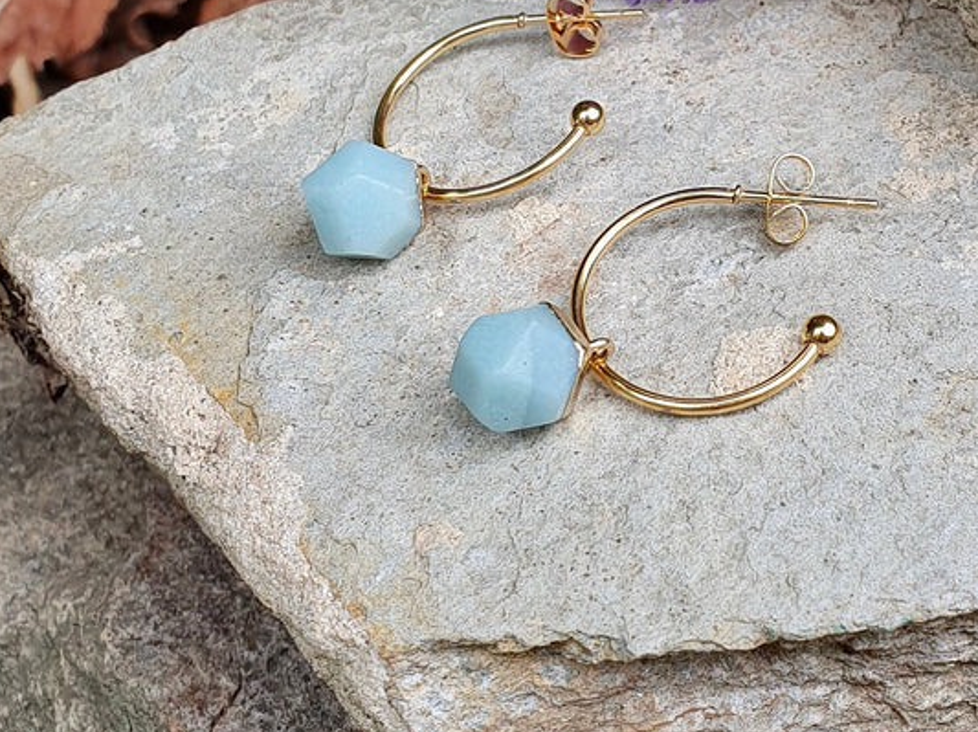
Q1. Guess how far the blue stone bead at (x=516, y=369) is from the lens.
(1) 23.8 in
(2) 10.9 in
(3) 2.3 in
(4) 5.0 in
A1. (2)

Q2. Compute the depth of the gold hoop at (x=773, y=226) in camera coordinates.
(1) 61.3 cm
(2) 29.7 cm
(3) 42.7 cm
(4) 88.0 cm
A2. (2)

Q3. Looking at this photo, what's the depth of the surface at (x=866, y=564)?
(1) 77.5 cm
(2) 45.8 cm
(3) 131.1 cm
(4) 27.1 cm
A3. (4)

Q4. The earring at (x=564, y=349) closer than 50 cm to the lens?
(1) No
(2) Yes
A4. (2)

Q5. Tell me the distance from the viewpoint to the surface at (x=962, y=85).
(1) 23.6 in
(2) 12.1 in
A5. (2)

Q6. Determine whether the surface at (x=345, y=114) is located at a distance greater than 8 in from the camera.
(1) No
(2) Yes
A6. (2)

